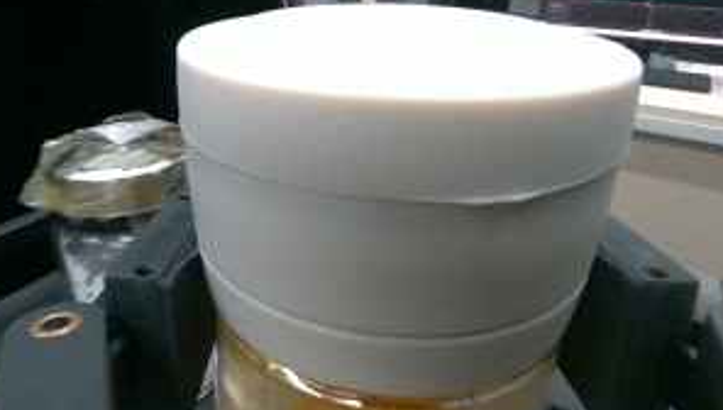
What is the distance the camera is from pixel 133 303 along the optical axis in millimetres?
73

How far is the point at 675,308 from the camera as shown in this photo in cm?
7.7

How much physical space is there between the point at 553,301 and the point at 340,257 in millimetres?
30

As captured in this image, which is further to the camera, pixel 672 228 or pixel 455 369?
pixel 672 228

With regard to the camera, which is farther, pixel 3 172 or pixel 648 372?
pixel 3 172

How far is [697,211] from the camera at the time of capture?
1.394m

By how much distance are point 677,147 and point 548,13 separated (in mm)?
692

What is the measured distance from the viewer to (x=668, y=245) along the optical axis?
1461mm

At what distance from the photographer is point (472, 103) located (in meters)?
0.052

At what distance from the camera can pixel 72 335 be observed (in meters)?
0.066

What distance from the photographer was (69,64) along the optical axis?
4.259ft

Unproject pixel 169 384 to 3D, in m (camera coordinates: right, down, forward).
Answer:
(-0.028, 0.026, 0.077)

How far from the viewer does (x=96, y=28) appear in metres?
1.346

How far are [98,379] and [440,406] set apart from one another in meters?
0.042

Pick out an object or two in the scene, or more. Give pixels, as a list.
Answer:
- glass jar (103, 176)

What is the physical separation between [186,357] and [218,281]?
16 mm

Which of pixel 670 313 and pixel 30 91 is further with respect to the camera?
pixel 30 91

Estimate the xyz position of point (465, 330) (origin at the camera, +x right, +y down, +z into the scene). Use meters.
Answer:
(0.012, 0.015, 0.065)
